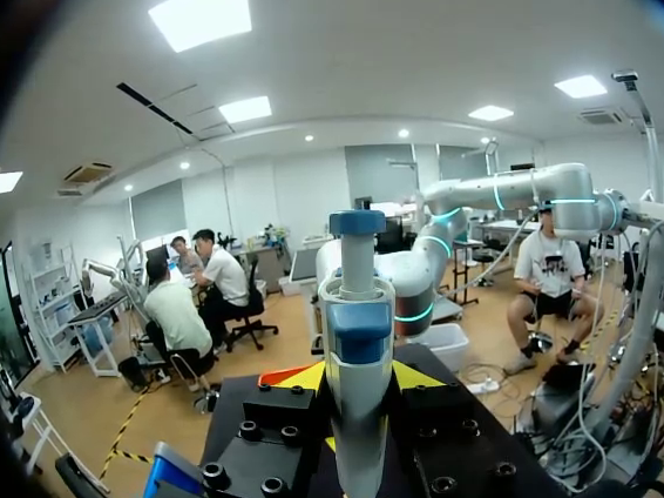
Query: What's the z-distance of the spot at (316, 224) from the camera, in metres? Return JSON.
Result: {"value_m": 5.37}
Query: Q: distance between the spot at (195, 193) and the spot at (299, 361), in metres? Return JSON.
Result: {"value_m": 4.55}
Query: camera to the spot at (316, 95) distance pls
(Unit: metres) Return JSON.
Result: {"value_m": 2.67}
Query: Which of the spot at (195, 193) or the spot at (223, 320) is the shorter distance from the camera? Return JSON.
Result: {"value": "spot at (223, 320)"}
Query: Distance of the spot at (523, 140) from the lens, in metres? Return JSON.
Result: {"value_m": 4.06}
Query: Which is nearer to the camera, would you say: the spot at (299, 361) or the spot at (426, 98)? Return JSON.
Result: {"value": "spot at (299, 361)"}
